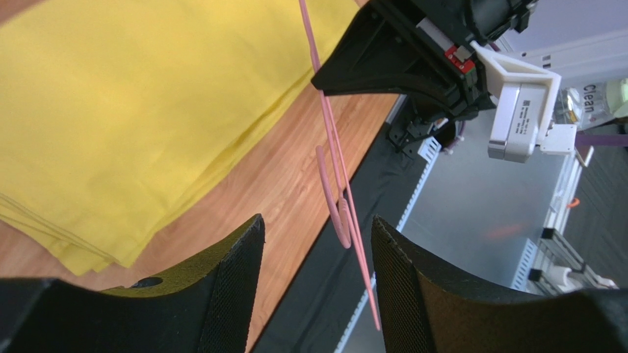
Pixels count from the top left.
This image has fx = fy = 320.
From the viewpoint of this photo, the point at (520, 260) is 70 cm away.
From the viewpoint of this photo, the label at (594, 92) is 68 cm away.
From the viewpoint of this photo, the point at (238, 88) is 40 cm away.
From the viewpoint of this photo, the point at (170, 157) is 35 cm away.
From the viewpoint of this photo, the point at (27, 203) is 29 cm away.
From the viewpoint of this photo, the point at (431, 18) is 20 cm away.
